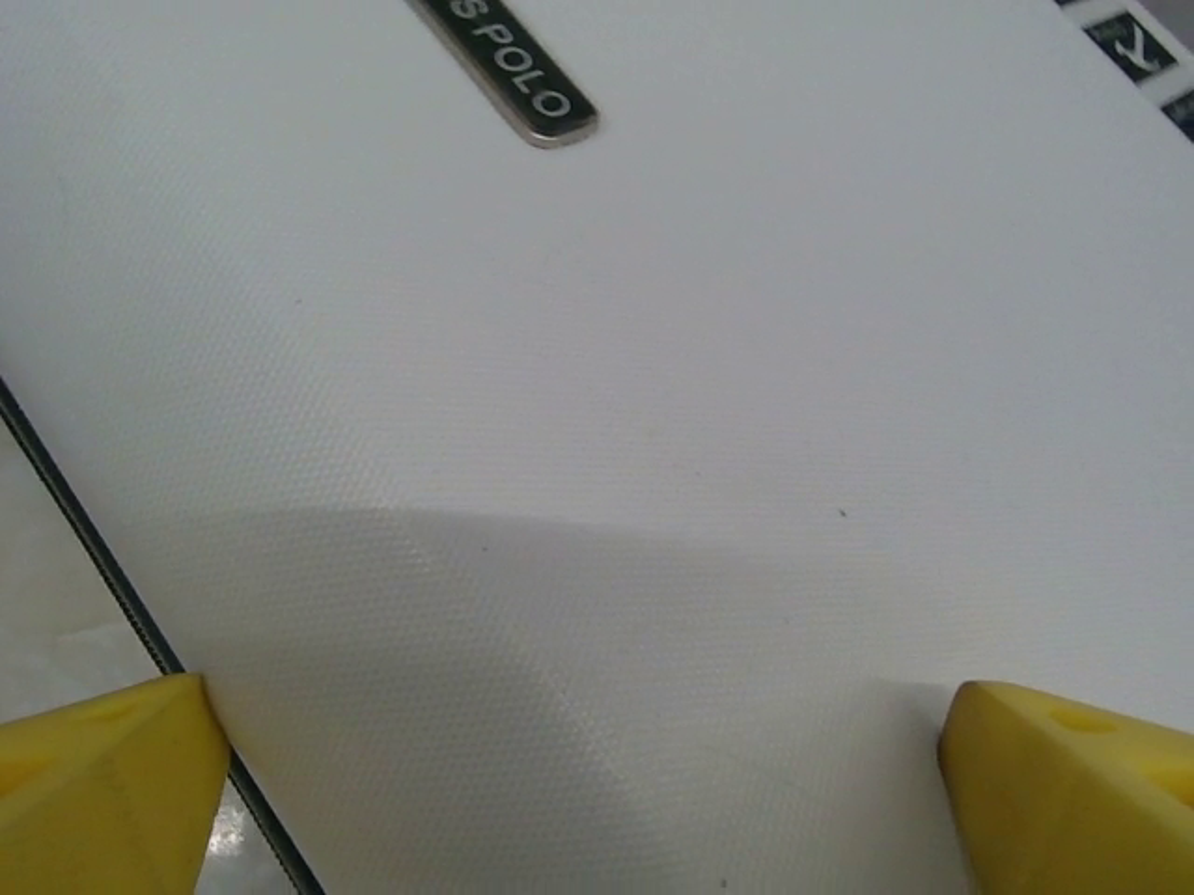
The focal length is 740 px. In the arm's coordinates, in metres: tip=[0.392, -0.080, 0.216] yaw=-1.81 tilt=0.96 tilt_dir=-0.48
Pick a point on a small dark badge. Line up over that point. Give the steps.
Small dark badge: at (519, 79)
Spot straight below the gripper: (591, 721)
Gap right in the picture ≈ -0.018 m
Gap up in the picture ≈ 0.095 m
Picture right, in the arm's axes = (cos(yaw), sin(yaw)) = (cos(-1.81), sin(-1.81)) = (-0.237, -0.972)
Picture up, in the arm's axes = (-sin(yaw), cos(yaw)) = (0.972, -0.237)
Move = gap right * picture right + gap up * picture up = -0.018 * (-0.237, -0.972) + 0.095 * (0.972, -0.237) = (0.097, -0.005) m
New position = tip + move = (0.392, -0.080) + (0.097, -0.005) = (0.489, -0.085) m
Length of the move = sqrt(0.097^2 + (-0.005)^2) = 0.097 m
Lined up before the move (within 0.02 m)? 0.097 >= 0.02, so no
